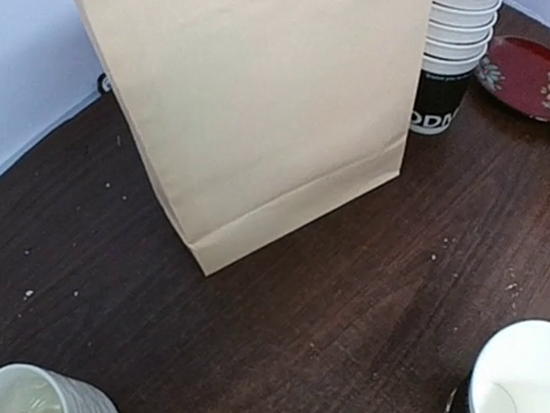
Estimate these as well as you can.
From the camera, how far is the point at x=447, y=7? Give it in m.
~0.326 meters.
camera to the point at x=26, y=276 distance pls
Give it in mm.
~408 millimeters.
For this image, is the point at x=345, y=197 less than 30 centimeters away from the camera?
No.
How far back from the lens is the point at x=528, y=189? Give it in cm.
~41.5 centimeters.
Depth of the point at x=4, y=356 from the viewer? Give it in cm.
~36.2 centimeters.
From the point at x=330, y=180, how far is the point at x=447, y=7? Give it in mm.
~174 millimeters.
